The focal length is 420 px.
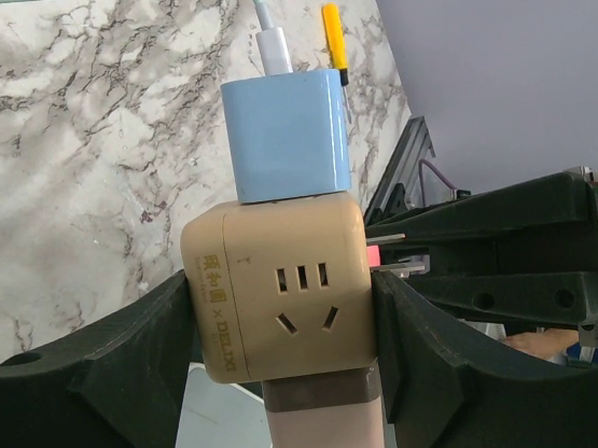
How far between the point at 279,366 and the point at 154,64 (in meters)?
0.251

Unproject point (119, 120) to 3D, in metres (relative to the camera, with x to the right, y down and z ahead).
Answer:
(-0.117, -0.067, 0.275)

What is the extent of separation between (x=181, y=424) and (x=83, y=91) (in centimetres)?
20.5

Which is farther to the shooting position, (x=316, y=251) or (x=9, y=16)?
(x=9, y=16)

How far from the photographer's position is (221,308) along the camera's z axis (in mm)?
131

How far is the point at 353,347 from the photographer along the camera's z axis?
0.133 metres

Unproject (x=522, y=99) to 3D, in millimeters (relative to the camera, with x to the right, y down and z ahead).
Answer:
(388, -216, 723)

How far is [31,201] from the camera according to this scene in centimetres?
22.7

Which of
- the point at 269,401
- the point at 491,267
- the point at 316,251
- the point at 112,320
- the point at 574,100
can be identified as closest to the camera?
the point at 112,320

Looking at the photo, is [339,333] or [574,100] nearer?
[339,333]

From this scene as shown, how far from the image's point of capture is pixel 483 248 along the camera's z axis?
0.687ft

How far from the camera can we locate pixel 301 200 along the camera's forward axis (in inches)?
5.41

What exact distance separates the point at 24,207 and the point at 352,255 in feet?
0.616

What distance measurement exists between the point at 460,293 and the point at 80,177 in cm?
22.1

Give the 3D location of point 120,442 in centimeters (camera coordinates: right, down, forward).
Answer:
(-3.5, 4.3, 8.3)

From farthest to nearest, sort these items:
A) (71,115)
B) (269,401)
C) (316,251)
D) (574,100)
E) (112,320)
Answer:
(574,100) → (71,115) → (269,401) → (316,251) → (112,320)

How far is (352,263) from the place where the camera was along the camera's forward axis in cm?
12.9

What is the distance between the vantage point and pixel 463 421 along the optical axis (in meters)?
0.070

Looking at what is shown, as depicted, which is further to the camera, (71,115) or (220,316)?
(71,115)

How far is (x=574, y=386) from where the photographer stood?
0.144ft

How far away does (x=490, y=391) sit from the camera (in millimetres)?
60

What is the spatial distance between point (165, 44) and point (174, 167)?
0.092 m

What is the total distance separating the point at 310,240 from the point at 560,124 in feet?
2.529
